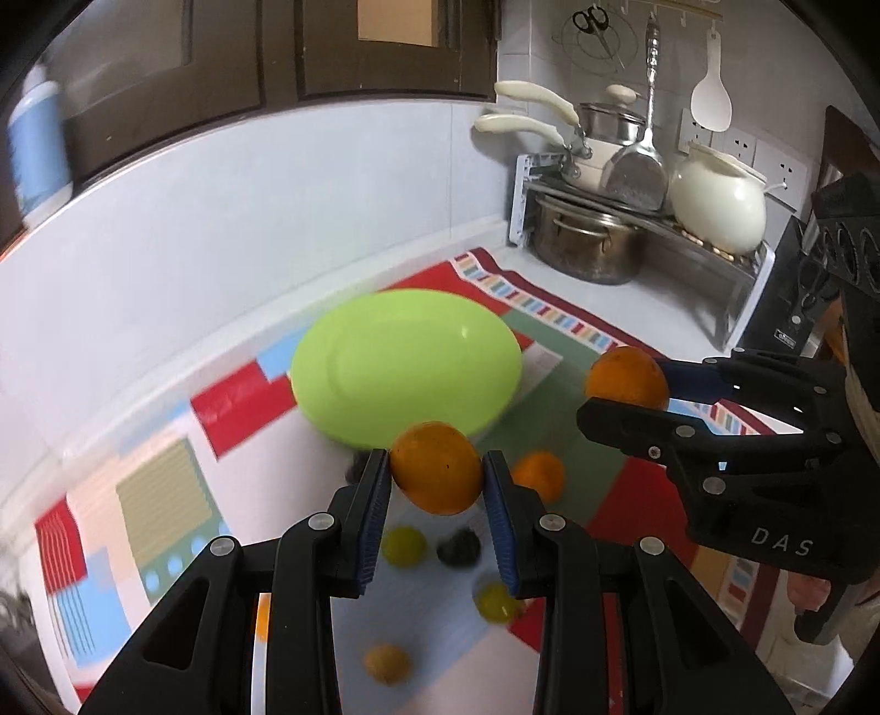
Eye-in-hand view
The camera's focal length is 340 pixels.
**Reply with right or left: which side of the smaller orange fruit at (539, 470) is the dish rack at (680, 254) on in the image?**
right

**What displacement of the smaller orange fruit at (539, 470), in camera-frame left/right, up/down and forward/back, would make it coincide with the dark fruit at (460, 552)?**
53 millimeters to the left / 44 millimeters down / 24 millimeters back

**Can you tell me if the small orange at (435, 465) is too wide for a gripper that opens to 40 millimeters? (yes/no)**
no

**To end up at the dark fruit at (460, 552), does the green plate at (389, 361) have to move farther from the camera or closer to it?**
closer

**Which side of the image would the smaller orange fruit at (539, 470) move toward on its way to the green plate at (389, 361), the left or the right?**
left

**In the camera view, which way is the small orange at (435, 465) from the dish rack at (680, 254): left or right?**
left

